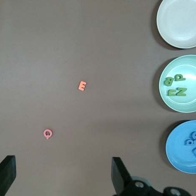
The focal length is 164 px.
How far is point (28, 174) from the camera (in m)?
0.650
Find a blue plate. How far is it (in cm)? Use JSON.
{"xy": [176, 147], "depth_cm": 60.1}
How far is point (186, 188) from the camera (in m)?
0.621
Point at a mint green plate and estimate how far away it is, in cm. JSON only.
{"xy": [191, 63], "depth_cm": 56.4}
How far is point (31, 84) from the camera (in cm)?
61.1
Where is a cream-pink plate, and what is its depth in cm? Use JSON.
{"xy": [184, 23], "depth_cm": 55.8}
